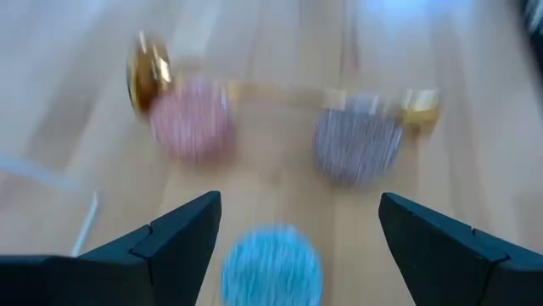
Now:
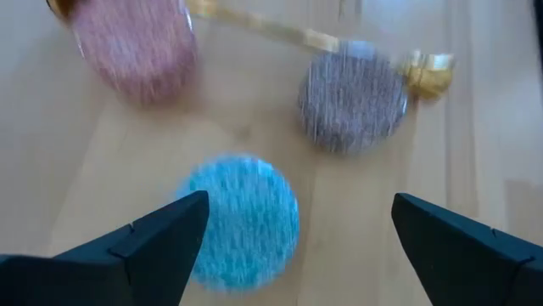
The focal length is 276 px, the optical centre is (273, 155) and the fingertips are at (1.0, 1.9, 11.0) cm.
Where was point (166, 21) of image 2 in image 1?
[209, 106]
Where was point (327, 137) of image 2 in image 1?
[336, 176]
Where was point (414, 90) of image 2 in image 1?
[410, 125]
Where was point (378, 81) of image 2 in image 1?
[372, 126]
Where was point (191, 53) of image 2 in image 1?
[226, 126]
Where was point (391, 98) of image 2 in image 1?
[384, 139]
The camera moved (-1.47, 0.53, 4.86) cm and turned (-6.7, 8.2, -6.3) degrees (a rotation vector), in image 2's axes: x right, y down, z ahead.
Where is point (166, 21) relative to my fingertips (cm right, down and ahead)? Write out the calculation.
Same point in image 1: (209, 106)
Lens distortion: small
Without the rotation = (209, 106) rotated by (6.7, -8.2, 6.3) degrees = (171, 59)
Disparity in y = 59 - 21 = 38 px
Pixels from centre = 59 - 155 = -96 px
Depth = (focal length × move down - pixels from centre × move ahead) / disparity = (276 × 0.53 - (-96) × 4.86) / 38 = (146.28 - (-466.56)) / 38 = 612.84 / 38 = 16.1 cm
Right of the camera = (x - centre x) × depth / focal length = (166 - 273) × 16.1 / 276 = -6.2 cm
Down from the camera = (y - centre y) × depth / focal length = (21 - 155) × 16.1 / 276 = -7.8 cm
Offset = (right, down, depth) - fingertips = (-6.2, -7.8, 16.1) - (1.0, 1.9, 11.0) = (-7.2, -9.7, 5.1) cm
Is that point where the fingertips would close? no
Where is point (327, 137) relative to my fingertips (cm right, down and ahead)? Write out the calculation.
Same point in image 1: (336, 176)
Lens distortion: small
Without the rotation = (336, 176) rotated by (6.7, -8.2, 6.3) degrees = (295, 148)
Disparity in x = 295 - 327 = -32 px
Pixels from centre = 295 - 273 = 22 px
Depth = (focal length × move right - pixels from centre × move ahead) / disparity = (276 × (-1.47) - 22 × 4.86) / (-32) = (-405.72 - 106.92) / (-32) = -512.64 / (-32) = 16.0 cm
Right of the camera = (x - centre x) × depth / focal length = (327 - 273) × 16.0 / 276 = 3.1 cm
Down from the camera = (y - centre y) × depth / focal length = (137 - 155) × 16.0 / 276 = -1.0 cm
Offset = (right, down, depth) - fingertips = (3.1, -1.0, 16.0) - (1.0, 1.9, 11.0) = (2.1, -2.9, 5.0) cm
Is that point where the fingertips would close? no
